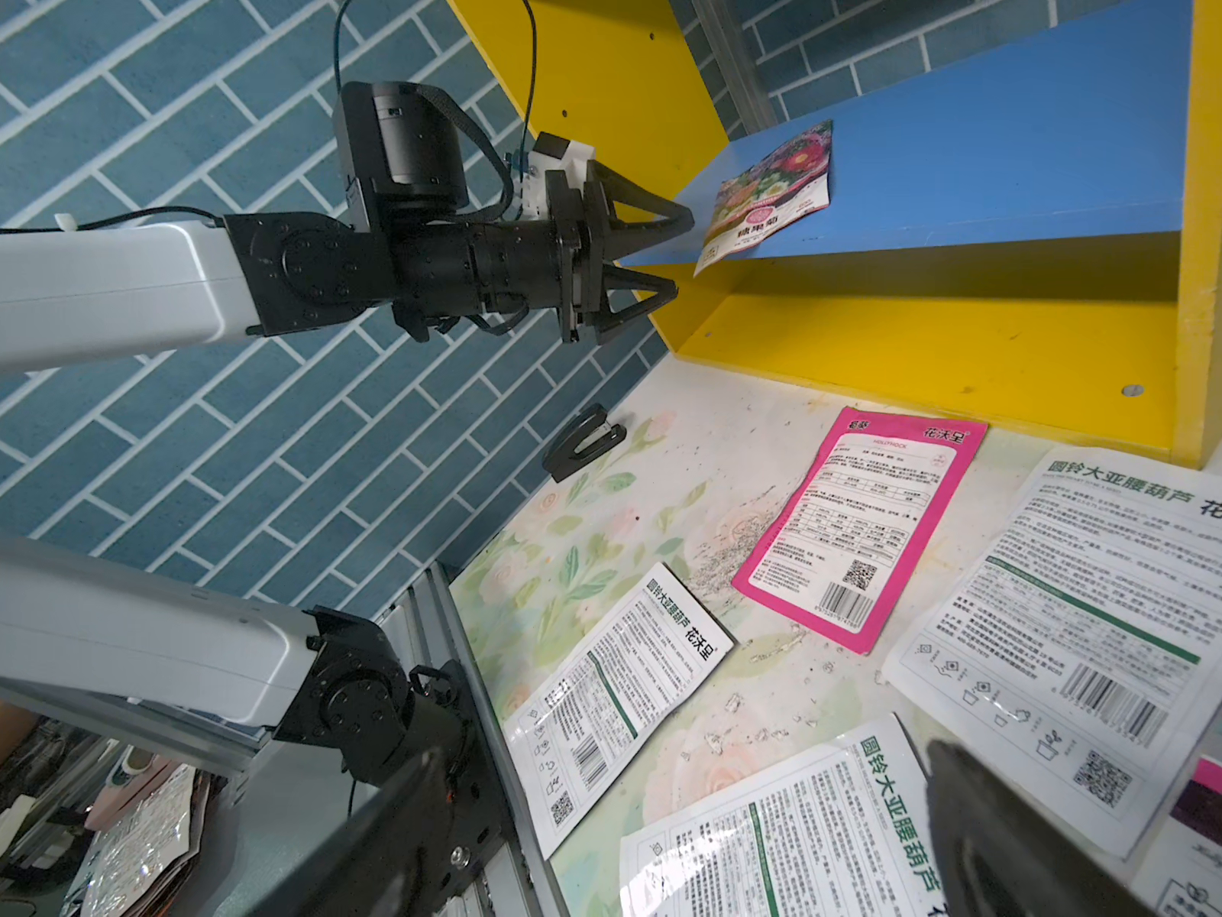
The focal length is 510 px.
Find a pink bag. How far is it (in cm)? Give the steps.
Position in the image: (861, 516)
Edge pixels: (799, 622), (907, 417)
Span in pixels = sqrt((907 - 799)**2 + (622 - 417)**2) = 232 px
Physical span ~ 17.0 cm
Distance = focal length * physical span / span in pixels = 510 * 17.0 / 232 = 37.4 cm
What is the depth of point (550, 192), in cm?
34.5
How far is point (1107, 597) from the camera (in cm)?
25.3
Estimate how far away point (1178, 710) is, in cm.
21.5
